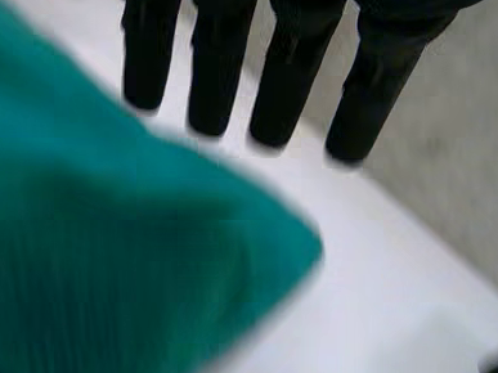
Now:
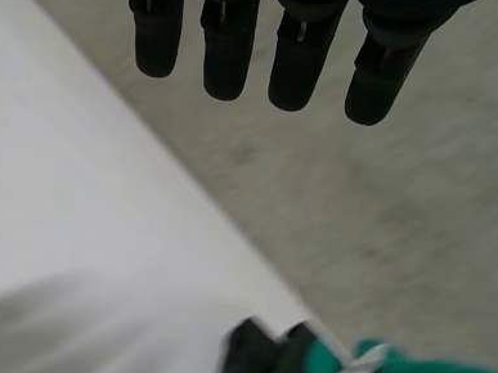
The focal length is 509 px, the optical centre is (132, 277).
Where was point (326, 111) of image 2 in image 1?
out of view
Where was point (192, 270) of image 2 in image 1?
[416, 294]
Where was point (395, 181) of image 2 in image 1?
out of view
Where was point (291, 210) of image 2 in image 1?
out of view
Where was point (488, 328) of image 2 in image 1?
out of view
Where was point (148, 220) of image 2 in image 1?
[358, 240]
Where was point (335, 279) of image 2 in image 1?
out of view
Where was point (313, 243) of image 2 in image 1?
out of view
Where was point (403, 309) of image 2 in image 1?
out of view
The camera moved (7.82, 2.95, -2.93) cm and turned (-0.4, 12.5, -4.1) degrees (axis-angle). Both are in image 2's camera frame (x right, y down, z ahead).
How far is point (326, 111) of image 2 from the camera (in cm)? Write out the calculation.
In image 1: out of view, so can't triangulate
Estimated depth ≈ 60.9 cm
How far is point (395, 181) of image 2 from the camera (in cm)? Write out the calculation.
In image 1: out of view, so can't triangulate
Estimated depth ≈ 59.3 cm
